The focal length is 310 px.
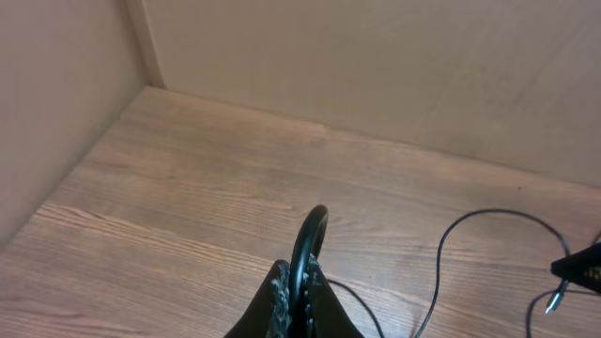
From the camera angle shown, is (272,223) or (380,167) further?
(380,167)

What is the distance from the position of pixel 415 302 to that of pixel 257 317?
55.8cm

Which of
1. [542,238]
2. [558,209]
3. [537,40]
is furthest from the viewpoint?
[558,209]

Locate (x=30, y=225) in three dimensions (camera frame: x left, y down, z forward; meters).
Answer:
(0.500, 0.104, 0.557)

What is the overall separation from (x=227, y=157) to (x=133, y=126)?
0.248 m

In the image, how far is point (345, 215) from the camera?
2.067 ft

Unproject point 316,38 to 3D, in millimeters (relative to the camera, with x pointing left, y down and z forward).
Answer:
(-31, -266, 619)

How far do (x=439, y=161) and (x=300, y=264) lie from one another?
29.30 inches

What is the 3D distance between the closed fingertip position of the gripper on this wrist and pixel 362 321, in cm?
48.1

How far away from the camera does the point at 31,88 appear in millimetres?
527

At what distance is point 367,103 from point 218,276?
1.601ft

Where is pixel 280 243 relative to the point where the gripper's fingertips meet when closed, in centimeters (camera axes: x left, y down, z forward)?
(4.0, 10.7, 48.6)

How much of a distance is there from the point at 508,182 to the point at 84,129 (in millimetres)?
978

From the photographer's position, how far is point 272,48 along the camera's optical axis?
2.160 feet

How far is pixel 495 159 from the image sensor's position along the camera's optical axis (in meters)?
0.750

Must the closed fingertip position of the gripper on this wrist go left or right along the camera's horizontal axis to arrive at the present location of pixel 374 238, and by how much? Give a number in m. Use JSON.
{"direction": "right", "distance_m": 0.145}

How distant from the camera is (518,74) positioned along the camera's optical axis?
0.583 m

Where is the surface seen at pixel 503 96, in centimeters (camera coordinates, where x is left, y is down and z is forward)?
(-41.6, -15.1, 62.2)

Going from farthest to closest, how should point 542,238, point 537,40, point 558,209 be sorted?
point 558,209
point 542,238
point 537,40

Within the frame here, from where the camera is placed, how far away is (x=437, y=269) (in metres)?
0.577

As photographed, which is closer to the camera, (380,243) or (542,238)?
(380,243)

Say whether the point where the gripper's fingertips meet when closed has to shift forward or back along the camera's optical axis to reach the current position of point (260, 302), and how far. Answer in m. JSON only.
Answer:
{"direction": "back", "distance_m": 0.028}

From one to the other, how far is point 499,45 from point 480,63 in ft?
0.138

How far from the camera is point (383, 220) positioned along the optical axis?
0.632 metres

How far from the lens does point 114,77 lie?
708mm

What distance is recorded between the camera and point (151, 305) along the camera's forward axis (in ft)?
1.625

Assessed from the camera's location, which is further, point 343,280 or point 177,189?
point 177,189
